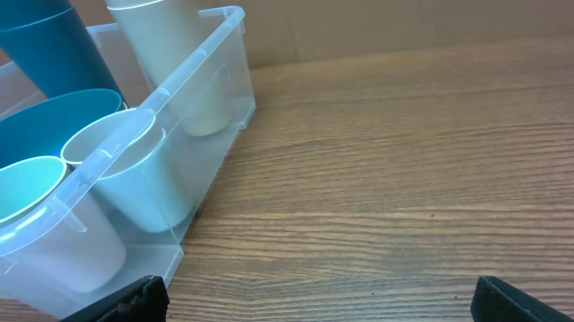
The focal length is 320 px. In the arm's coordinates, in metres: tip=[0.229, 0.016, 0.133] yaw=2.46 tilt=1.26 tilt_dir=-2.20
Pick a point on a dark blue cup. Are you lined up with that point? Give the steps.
Dark blue cup: at (36, 130)
Spot straight below the gripper: below the image
Offset right in the image ≈ -0.348 m
Offset up in the image ≈ 0.265 m
Image right, in the arm's axes = (cos(yaw), sin(yaw)) = (cos(2.46), sin(2.46)) = (-0.777, 0.630)
Image up, in the arm's axes = (-sin(yaw), cos(yaw)) = (-0.630, -0.777)
Move = offset right * image right + offset up * image up = -0.348 * (-0.777, 0.630) + 0.265 * (-0.630, -0.777) = (0.103, -0.425) m
Target = tip + move = (0.229, 0.016) + (0.103, -0.425) = (0.332, -0.409) m
Length of the move = sqrt(0.103^2 + (-0.425)^2) = 0.437 m
Lined up (within 0.02 m)? 0.437 >= 0.02, so no
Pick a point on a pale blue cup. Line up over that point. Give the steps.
Pale blue cup: at (34, 175)
Spot straight below the gripper: below the image
Offset right in the image ≈ -0.233 m
Offset up in the image ≈ 0.138 m
Image right, in the arm's axes = (cos(yaw), sin(yaw)) = (cos(2.46), sin(2.46)) = (-0.777, 0.630)
Image up, in the arm's axes = (-sin(yaw), cos(yaw)) = (-0.630, -0.777)
Move = offset right * image right + offset up * image up = -0.233 * (-0.777, 0.630) + 0.138 * (-0.630, -0.777) = (0.094, -0.254) m
Target = tip + move = (0.229, 0.016) + (0.094, -0.254) = (0.323, -0.238) m
Length of the move = sqrt(0.094^2 + (-0.254)^2) = 0.271 m
Already lined up (within 0.02 m)? 0.271 >= 0.02, so no
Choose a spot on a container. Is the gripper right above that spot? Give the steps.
Container: at (193, 153)
Spot straight below the gripper: below the image
Offset right in the image ≈ -0.140 m
Offset up in the image ≈ 0.208 m
Image right, in the arm's axes = (cos(yaw), sin(yaw)) = (cos(2.46), sin(2.46)) = (-0.777, 0.630)
Image up, in the arm's axes = (-sin(yaw), cos(yaw)) = (-0.630, -0.777)
Move = offset right * image right + offset up * image up = -0.140 * (-0.777, 0.630) + 0.208 * (-0.630, -0.777) = (-0.022, -0.250) m
Target = tip + move = (0.229, 0.016) + (-0.022, -0.250) = (0.207, -0.234) m
Length of the move = sqrt((-0.022)^2 + (-0.250)^2) = 0.251 m
Lined up (within 0.02 m)? 0.251 >= 0.02, so no
